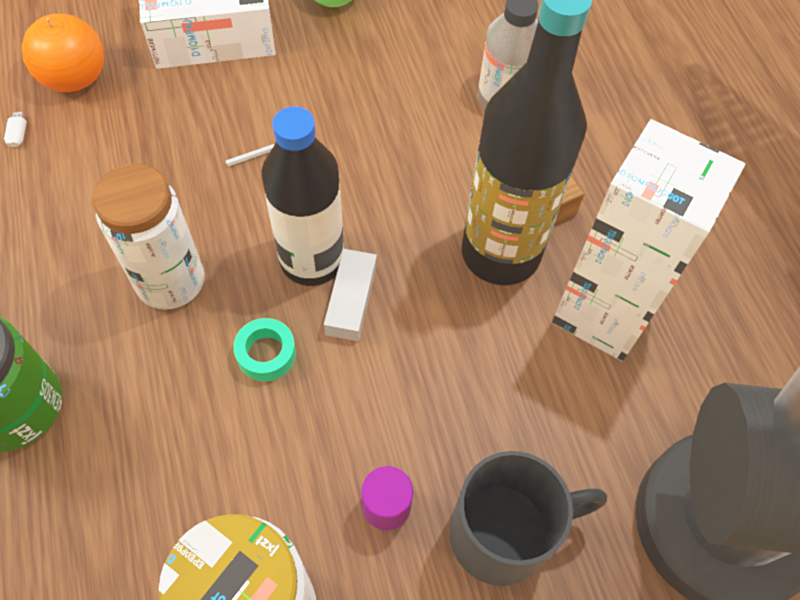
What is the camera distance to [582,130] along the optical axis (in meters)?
0.598

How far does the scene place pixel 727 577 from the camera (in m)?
0.608

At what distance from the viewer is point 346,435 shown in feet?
2.255

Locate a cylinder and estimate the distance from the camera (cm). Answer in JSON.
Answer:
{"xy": [387, 497], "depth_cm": 61.8}

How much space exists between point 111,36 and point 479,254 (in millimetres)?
478

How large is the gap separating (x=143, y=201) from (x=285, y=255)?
137 millimetres

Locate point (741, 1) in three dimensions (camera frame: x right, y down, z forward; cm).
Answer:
(38.7, -33.8, 93.4)

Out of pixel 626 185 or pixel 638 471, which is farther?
pixel 638 471

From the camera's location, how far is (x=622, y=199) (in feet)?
1.828

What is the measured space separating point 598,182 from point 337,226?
28.1cm

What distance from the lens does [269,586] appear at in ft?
1.614

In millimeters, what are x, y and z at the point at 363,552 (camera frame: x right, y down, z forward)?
(-28, 197, 644)

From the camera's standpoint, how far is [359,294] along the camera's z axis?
72.5 cm

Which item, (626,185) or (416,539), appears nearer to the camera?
(626,185)

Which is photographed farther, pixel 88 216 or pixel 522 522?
pixel 88 216

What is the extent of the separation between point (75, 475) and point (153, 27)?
43.9 centimetres

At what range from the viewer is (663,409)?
0.705 meters

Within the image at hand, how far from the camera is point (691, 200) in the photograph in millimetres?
546
